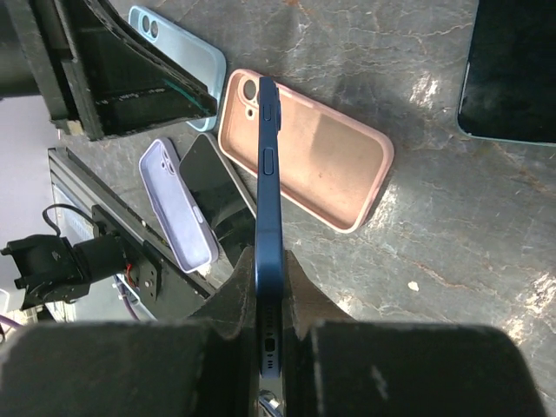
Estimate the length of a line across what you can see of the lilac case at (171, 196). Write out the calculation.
True size ≈ 15.5 cm
Edges: (149, 147), (203, 267)
Apparent size = √((203 − 149)² + (267 − 147)²) = 132 px
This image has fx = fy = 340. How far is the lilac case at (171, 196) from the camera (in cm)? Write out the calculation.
Distance = focal length × true size ÷ apparent size = 340 × 15.5 ÷ 132 = 39.9 cm
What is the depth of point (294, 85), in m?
0.254
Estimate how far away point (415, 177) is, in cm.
21.2
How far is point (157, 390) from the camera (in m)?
0.030
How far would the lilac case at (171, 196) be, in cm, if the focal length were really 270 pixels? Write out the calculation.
Distance = focal length × true size ÷ apparent size = 270 × 15.5 ÷ 132 = 31.7 cm
